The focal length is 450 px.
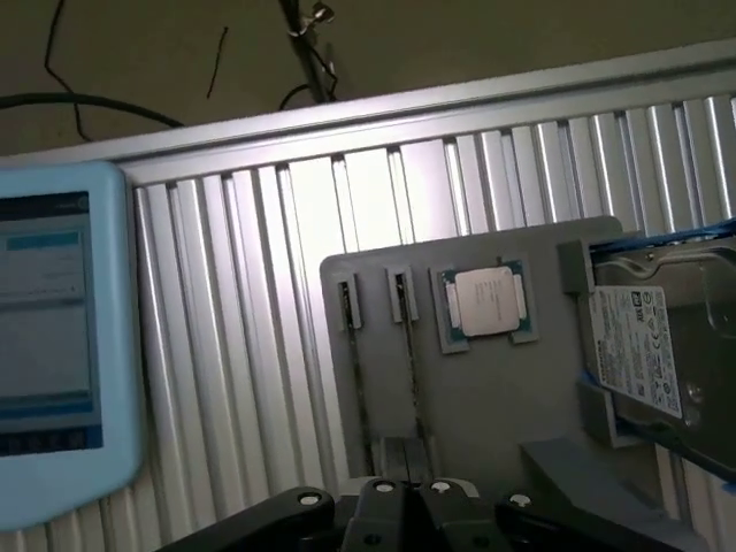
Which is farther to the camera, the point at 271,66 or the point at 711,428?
the point at 271,66

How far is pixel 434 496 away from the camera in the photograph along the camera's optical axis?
0.106 meters

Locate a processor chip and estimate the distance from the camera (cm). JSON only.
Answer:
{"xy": [488, 300], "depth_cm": 29.3}

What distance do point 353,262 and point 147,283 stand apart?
0.146 meters

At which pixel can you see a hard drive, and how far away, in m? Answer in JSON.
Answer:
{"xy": [661, 346], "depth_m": 0.214}

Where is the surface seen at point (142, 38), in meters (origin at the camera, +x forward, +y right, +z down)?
(1.270, -0.638, -0.689)

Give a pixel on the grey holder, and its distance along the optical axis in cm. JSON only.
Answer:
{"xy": [495, 391], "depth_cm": 30.5}

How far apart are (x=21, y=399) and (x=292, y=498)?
10.92 inches

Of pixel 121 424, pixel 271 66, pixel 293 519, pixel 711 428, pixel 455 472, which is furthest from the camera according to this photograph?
pixel 271 66

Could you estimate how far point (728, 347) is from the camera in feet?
0.570

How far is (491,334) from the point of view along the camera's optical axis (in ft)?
1.004

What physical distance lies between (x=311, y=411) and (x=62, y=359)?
163 millimetres

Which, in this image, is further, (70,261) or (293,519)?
(70,261)

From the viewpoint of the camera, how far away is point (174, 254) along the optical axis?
0.319 m

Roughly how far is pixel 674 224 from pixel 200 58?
1305 mm

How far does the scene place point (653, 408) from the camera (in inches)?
8.97

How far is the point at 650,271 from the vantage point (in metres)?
0.216

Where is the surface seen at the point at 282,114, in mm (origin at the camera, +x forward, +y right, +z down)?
(318, -60, -118)

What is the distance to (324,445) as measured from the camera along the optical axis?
315 millimetres

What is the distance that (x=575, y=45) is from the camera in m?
1.230

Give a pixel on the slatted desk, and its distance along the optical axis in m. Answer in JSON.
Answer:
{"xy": [243, 346], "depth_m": 0.316}
